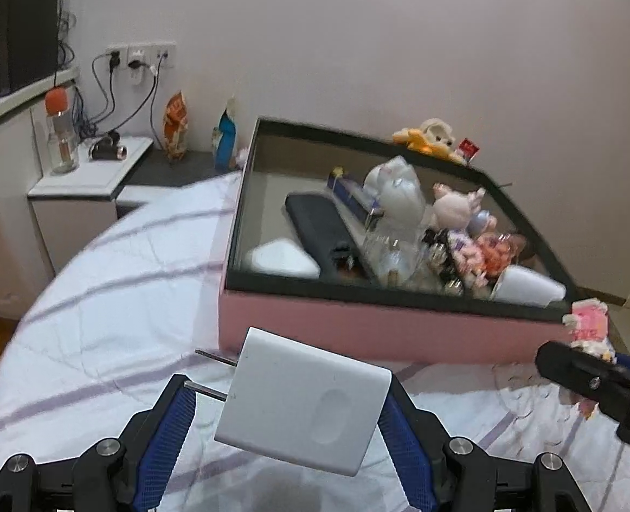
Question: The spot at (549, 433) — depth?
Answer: 17.4 cm.

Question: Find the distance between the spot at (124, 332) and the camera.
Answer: 16.4 cm.

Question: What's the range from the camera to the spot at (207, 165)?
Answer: 100.8 cm.

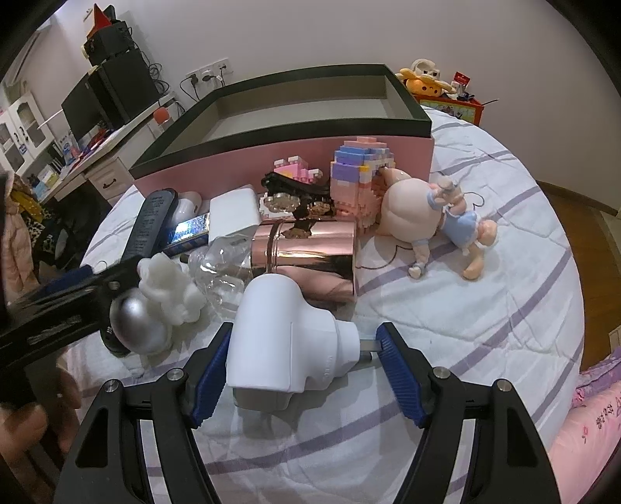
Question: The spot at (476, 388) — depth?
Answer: 6.2 cm.

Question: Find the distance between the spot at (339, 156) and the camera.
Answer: 12.5 cm.

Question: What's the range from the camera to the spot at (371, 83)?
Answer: 26.9 cm.

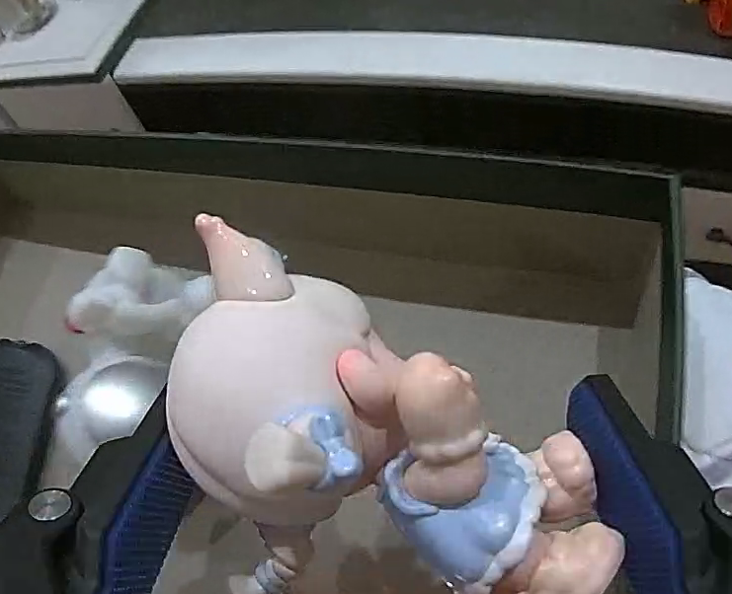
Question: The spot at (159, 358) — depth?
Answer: 15.9 cm.

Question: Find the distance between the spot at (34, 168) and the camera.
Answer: 21.8 cm.

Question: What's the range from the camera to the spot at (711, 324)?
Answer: 17.9 cm.

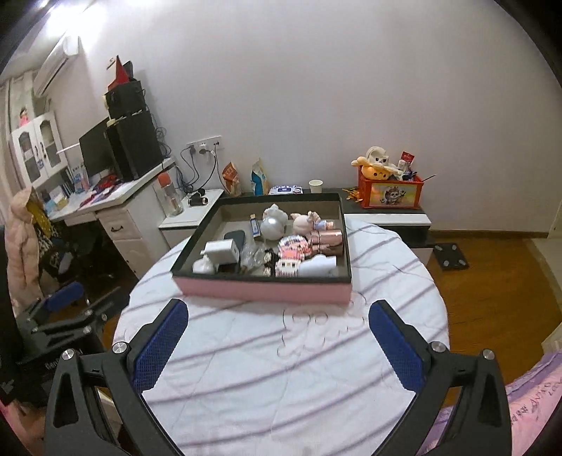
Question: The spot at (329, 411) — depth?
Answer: 18.2 cm.

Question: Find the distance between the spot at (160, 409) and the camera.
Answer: 19.1 cm.

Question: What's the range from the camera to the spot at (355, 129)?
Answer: 100.9 cm.

